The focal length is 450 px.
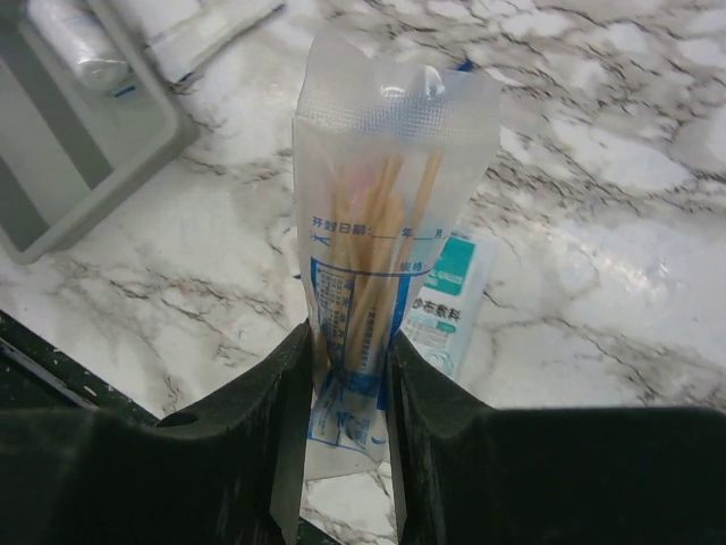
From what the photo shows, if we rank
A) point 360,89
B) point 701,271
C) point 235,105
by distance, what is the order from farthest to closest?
point 235,105 → point 701,271 → point 360,89

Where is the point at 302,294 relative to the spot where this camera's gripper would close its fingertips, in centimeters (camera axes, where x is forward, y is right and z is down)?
(13.0, -3.4, -0.7)

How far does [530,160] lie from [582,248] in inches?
2.24

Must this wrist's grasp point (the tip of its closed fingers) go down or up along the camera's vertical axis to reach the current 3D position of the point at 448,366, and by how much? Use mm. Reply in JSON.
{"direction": "down", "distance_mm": 34}

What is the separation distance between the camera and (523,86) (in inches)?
9.65

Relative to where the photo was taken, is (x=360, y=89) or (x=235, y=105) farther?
(x=235, y=105)

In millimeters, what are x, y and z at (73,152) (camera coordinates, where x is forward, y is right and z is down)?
(297, -197, -82)

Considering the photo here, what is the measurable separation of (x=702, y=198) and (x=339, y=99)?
22.9 centimetres

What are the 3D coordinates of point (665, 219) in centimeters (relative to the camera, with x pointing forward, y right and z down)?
(23.9, 16.2, -3.0)

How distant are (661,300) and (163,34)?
0.33 meters

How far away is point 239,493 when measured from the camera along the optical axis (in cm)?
6.1

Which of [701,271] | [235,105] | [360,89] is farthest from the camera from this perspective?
[235,105]

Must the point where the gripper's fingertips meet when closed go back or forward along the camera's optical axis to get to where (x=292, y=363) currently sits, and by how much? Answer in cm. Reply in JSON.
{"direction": "back", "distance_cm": 4.3}

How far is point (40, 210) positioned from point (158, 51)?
13.9 cm

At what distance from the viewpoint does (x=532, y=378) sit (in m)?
0.26

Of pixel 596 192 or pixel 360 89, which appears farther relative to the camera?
pixel 596 192

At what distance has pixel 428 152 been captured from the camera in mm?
109

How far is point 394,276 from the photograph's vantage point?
0.12 metres

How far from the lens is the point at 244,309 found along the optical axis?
0.29 meters

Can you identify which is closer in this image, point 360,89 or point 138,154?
point 360,89

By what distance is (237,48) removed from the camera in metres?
0.27

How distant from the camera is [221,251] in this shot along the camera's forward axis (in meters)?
0.29

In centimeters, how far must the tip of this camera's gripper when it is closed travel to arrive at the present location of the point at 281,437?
6.2

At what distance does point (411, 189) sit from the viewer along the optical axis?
0.11 metres

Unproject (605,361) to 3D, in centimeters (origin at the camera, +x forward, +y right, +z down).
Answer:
(25.1, 13.6, 4.9)

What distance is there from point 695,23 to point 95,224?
1.218 feet

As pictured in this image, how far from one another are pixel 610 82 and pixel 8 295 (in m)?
0.42
